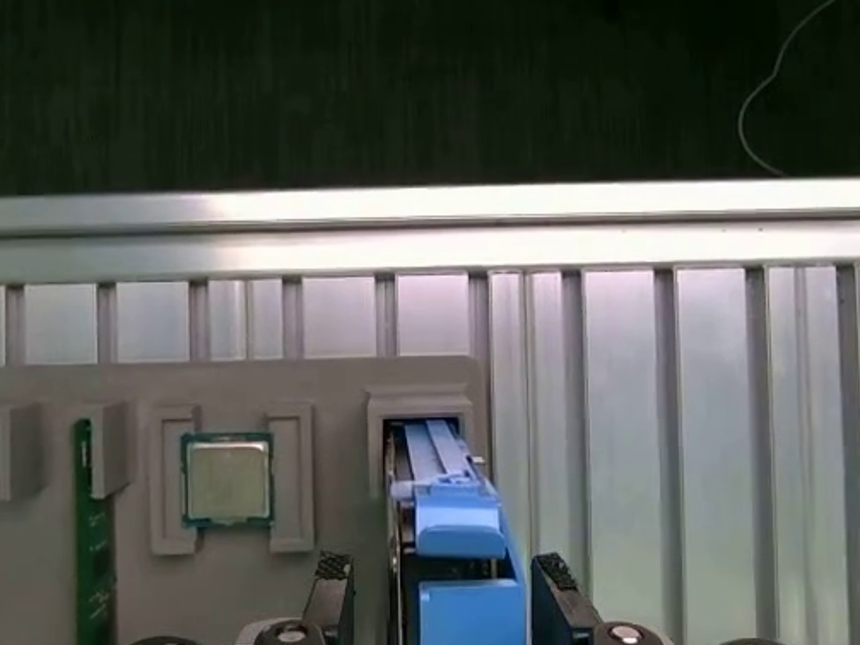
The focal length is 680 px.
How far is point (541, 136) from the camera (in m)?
1.104
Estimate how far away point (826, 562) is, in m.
0.285
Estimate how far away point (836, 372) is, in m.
0.288
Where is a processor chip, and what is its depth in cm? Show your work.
Pixel: (226, 466)
Edge pixels: (226, 432), (228, 525)
Apparent size = sqrt((228 - 226)^2 + (525 - 432)^2) = 93 px
Actual size: about 3.6 cm
Distance from the camera = focal length * actual size / apparent size = 680 * 3.6 / 93 = 26.3 cm
